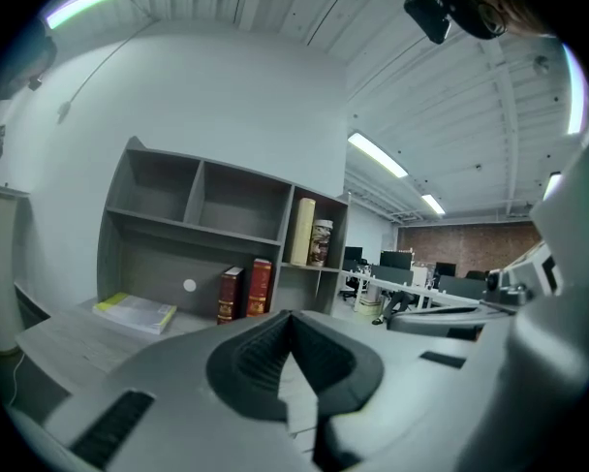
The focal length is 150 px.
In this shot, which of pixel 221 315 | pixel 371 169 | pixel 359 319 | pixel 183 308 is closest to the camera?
pixel 221 315

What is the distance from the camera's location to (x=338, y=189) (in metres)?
0.76

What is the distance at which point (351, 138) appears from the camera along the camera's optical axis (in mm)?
1542

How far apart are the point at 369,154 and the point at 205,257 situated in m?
2.23

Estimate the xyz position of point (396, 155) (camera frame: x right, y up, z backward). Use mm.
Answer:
(1859, 1476, -2170)

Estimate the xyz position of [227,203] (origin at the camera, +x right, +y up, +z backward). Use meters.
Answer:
(-0.260, 0.129, -0.530)

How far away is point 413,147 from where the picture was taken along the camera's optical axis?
6.078ft

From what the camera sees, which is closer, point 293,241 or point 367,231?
point 293,241

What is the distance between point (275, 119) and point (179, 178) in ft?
1.74

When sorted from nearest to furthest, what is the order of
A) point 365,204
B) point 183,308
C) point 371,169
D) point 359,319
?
point 183,308 → point 359,319 → point 371,169 → point 365,204

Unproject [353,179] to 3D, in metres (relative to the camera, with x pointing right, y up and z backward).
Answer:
(1.297, 1.251, -3.014)

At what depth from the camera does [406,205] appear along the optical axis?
12.769 feet

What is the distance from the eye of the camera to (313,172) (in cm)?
70.1

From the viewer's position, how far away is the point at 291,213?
22.40 inches

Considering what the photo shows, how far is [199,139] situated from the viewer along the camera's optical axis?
493 millimetres

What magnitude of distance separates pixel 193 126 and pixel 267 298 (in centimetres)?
78.4

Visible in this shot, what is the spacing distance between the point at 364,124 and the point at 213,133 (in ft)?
7.11

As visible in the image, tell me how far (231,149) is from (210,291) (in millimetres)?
592

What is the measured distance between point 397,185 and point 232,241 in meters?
3.86

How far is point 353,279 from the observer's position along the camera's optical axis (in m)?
3.34

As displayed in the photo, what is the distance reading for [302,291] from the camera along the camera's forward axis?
2.103ft

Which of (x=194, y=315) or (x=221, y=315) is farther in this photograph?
(x=194, y=315)

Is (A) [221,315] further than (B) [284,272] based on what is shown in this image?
No
